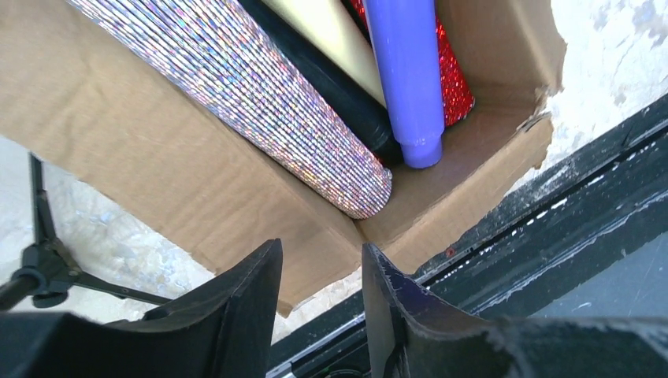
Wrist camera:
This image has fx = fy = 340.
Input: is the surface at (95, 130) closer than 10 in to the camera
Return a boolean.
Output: true
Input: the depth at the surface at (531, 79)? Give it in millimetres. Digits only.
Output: 178
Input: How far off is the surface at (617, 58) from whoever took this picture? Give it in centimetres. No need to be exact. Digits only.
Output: 32
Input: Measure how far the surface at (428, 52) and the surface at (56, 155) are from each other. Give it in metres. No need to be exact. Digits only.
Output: 0.18
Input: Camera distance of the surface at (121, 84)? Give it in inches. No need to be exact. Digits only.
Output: 5
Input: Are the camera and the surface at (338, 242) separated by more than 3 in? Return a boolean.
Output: true
